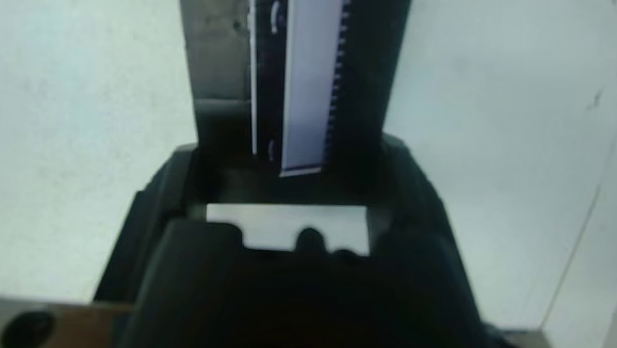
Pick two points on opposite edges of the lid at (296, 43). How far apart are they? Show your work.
Physical size ≈ 5.5 cm
Endpoints: (185, 43), (401, 43)
Size in the image = 401 − 185 = 216 px
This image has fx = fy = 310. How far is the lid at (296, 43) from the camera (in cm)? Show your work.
Distance = focal length × physical size / size in the image = 310 × 5.5 / 216 = 7.9 cm
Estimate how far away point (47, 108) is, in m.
0.115
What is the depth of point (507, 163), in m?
0.151
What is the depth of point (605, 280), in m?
0.184
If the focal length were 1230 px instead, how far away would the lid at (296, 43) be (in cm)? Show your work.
Distance = focal length × physical size / size in the image = 1230 × 5.5 / 216 = 31.3 cm
